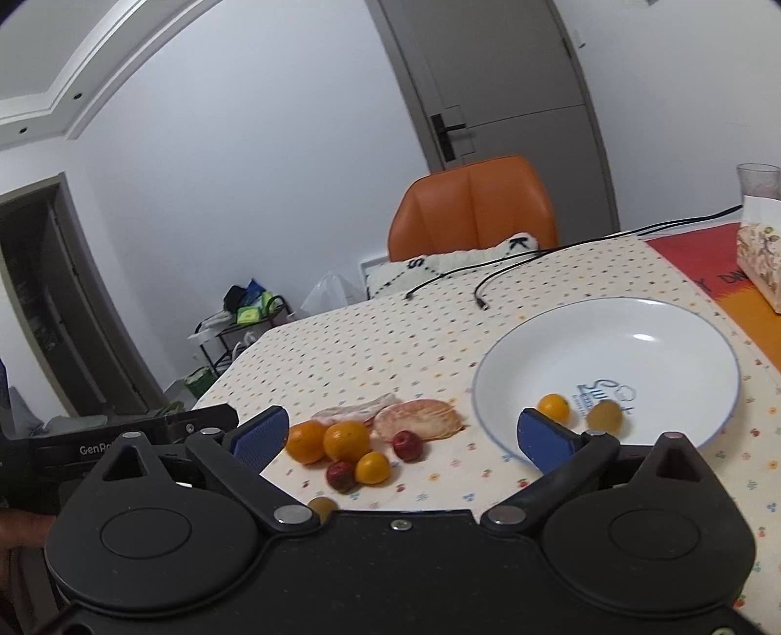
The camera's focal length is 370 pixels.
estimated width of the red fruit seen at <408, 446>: 2.6 centimetres
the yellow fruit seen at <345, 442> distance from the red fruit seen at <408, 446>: 5.0 centimetres
